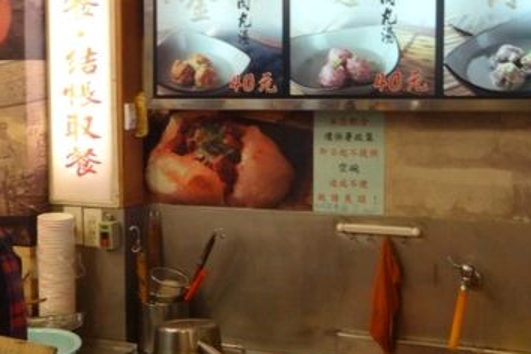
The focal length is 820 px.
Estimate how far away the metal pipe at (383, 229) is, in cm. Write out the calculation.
Endpoints: (334, 227), (421, 232)
Actual size ≈ 31.7 cm
Apparent size = √((421 − 334)² + (232 − 227)²) = 87 px
Distance = focal length × actual size ÷ apparent size = 820 × 31.7 ÷ 87 = 298.8 cm
